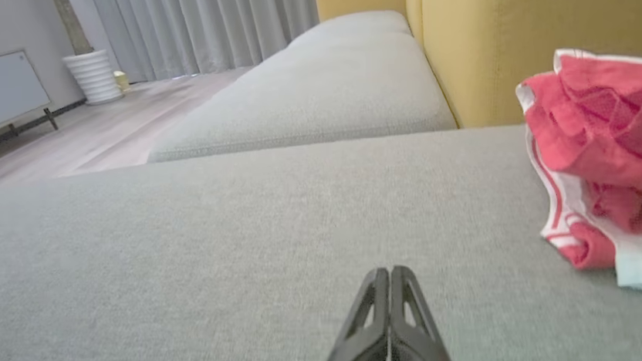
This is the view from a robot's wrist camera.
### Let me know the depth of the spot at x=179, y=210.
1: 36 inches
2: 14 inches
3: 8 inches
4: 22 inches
2

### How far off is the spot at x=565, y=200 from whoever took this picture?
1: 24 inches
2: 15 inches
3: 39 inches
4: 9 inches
4

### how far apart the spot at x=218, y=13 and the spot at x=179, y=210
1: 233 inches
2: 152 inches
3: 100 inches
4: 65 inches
2

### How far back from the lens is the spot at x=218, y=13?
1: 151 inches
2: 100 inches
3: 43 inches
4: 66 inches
1

